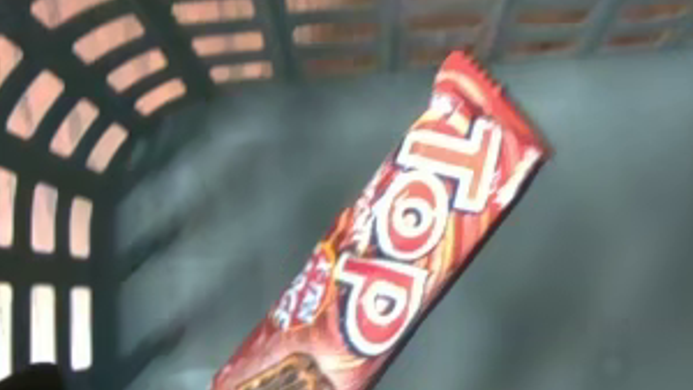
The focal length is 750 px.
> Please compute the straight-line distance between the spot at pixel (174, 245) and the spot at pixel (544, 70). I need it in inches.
~5.9 inches.
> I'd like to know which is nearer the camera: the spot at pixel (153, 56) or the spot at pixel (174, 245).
The spot at pixel (153, 56).
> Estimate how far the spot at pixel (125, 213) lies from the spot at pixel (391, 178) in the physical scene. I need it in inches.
~3.7 inches.
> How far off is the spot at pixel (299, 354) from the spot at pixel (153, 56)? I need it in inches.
~4.1 inches.
